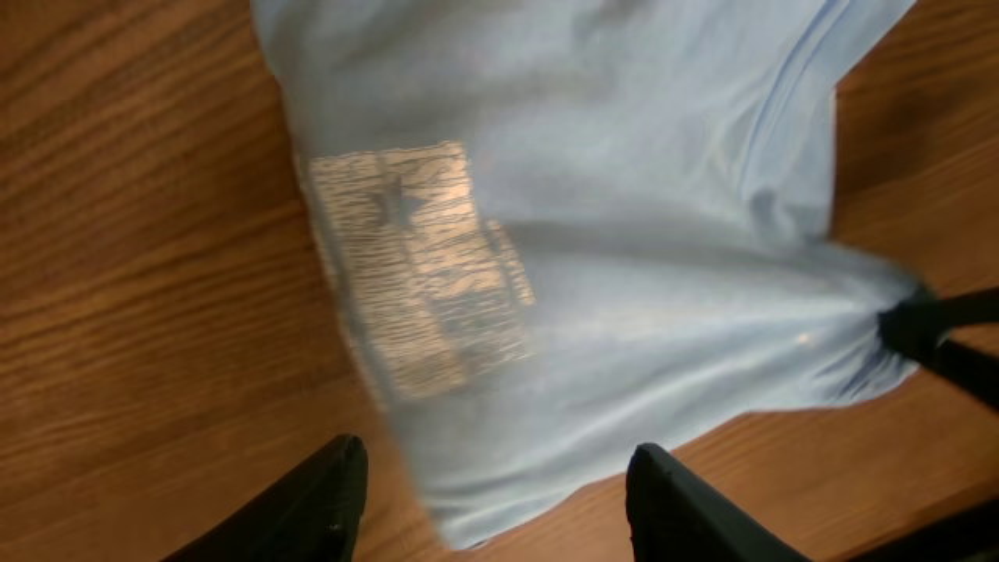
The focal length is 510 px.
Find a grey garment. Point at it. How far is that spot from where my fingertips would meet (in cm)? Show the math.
Where the fingertips would meet: at (496, 461), depth ≈ 9.5 cm
Grey garment: at (564, 149), depth ≈ 20.0 cm
Forward = object depth - fingertip depth = 20.0 - 9.5 = 10.5 cm
Right of the fingertips ≈ 2.6 cm
Down from the fingertips ≈ -8.6 cm
Total distance = √(forward² + right² + down²) = √(10.5² + 2.6² + (-8.6)²) = 13.8 cm
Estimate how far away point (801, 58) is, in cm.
21.1
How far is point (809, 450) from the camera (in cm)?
31.1
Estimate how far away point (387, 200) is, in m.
0.20
